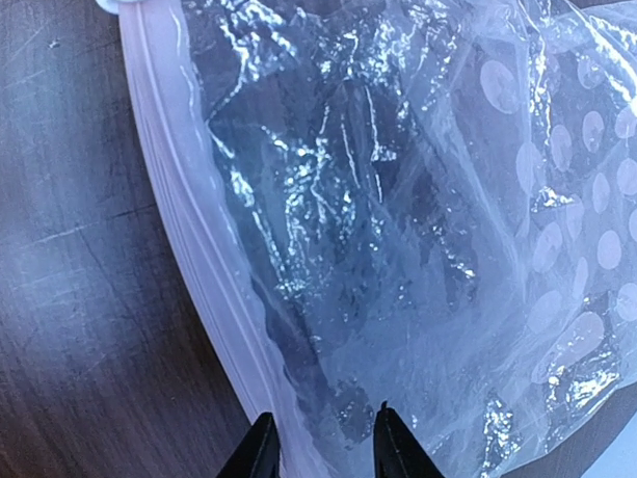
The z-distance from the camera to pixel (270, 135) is 10.0 centimetres.
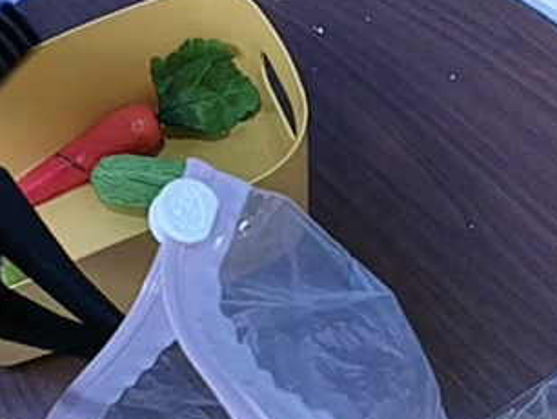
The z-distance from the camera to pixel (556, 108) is 48.4 centimetres.
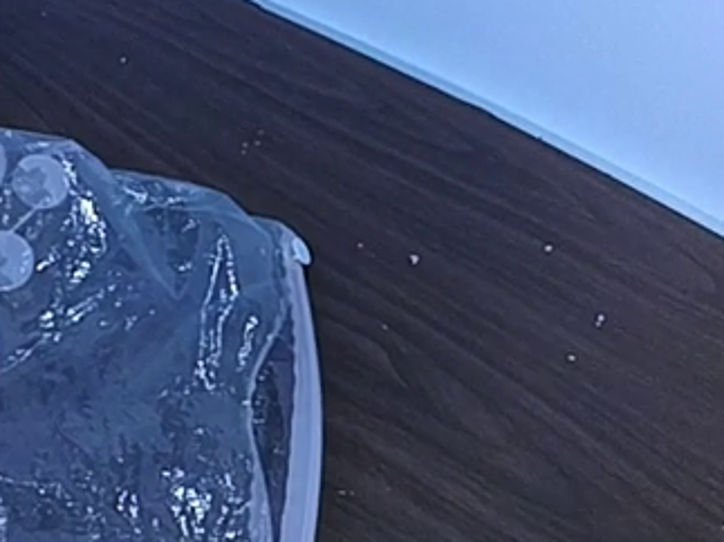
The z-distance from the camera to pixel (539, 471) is 35.2 centimetres.
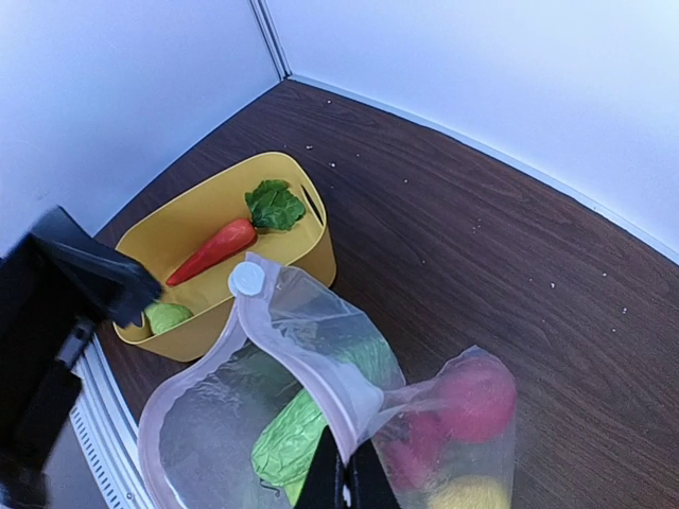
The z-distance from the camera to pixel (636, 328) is 35.7 centimetres.
